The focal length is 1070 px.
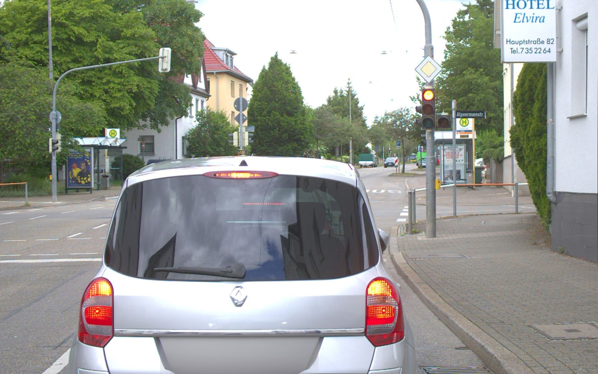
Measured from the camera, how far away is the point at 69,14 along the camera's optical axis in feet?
202

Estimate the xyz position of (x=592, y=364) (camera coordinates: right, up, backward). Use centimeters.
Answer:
(215, -131, -775)

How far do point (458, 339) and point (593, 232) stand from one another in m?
6.24

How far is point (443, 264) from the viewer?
15507mm

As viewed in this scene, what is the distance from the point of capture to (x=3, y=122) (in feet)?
161

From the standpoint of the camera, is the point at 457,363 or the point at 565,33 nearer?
the point at 457,363

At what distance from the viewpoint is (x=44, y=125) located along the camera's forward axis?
161 ft

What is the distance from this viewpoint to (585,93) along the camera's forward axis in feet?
51.2

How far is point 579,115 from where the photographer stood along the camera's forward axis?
15620mm

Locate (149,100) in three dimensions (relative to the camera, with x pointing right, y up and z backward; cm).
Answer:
(-926, 514, -6691)

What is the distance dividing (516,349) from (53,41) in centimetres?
5629

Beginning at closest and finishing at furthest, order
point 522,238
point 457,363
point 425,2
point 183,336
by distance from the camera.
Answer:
1. point 183,336
2. point 457,363
3. point 522,238
4. point 425,2

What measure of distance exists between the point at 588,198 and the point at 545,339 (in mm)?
6861

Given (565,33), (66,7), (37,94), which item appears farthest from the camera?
(66,7)

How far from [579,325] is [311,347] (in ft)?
17.5

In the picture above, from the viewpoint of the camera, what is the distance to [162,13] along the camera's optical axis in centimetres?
6704

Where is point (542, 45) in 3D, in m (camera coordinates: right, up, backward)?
(3.67, 2.05, -15.95)

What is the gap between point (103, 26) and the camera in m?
63.2

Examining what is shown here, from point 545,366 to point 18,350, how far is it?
4.29 m

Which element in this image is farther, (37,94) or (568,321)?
(37,94)

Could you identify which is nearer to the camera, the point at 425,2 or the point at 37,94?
the point at 425,2

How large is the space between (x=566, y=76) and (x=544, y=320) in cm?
739

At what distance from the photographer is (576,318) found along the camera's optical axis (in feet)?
32.7
